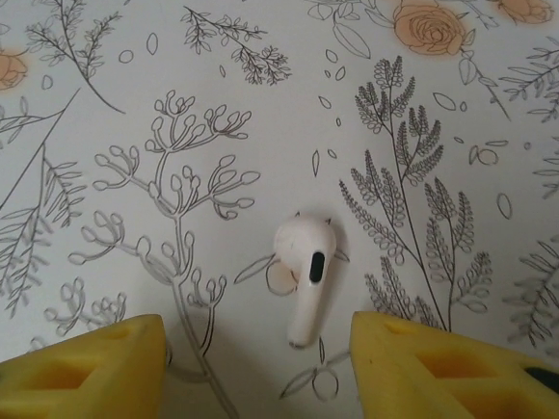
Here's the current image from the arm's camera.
Q1. Tell me if the tool tip is pointed at the white earbud at (305,241) with no more than 4.3 centimeters of miss. Write 1 for yes and 0 for no.
A1. 1

Q2. how far ahead along the gripper direction is the white earbud at (305,241)
Use centimetres. Tell me briefly.
A2. The white earbud at (305,241): 1.7 centimeters.

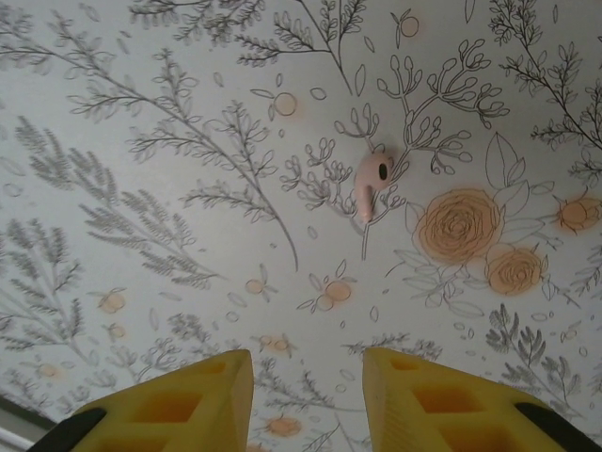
Q3. Tell me if the tool tip is pointed at the earbud at (374,171) with no more than 2 centimeters of miss. Write 1 for yes and 0 for no.
A3. 0

Q4. how far ahead along the gripper direction is the earbud at (374,171)
Use centimetres. Tell me briefly.
A4. The earbud at (374,171): 8.1 centimeters.

